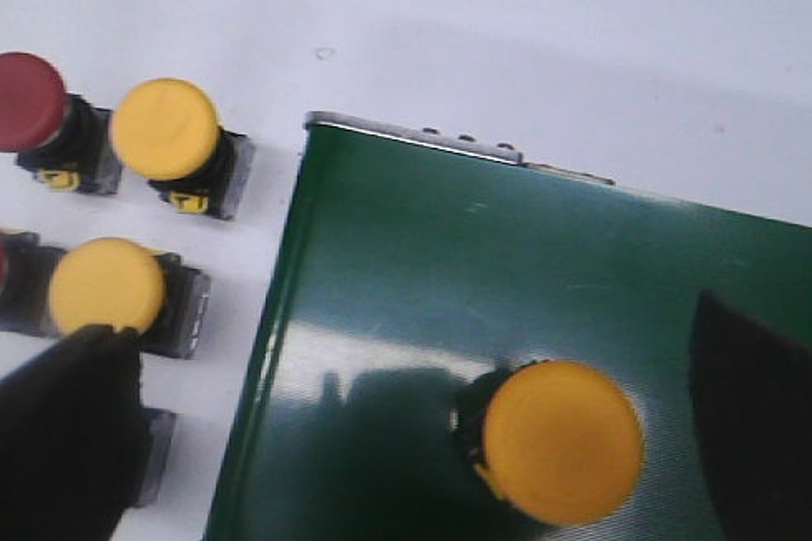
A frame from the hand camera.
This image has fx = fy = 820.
Input: which direction in depth does the yellow button @ column 563, row 437 travel to get to the red button @ column 14, row 98: farther from the camera or closer to it?
Output: Farther.
Input: Would a person carrying the yellow button @ column 563, row 437 over to the red button @ column 14, row 98 have to move it toward the right or the left side of the photo?
Output: Left.
Input: Does the red button @ column 14, row 98 need to move down or up in the image so that it reaches the yellow button @ column 563, row 437?
Output: Down.
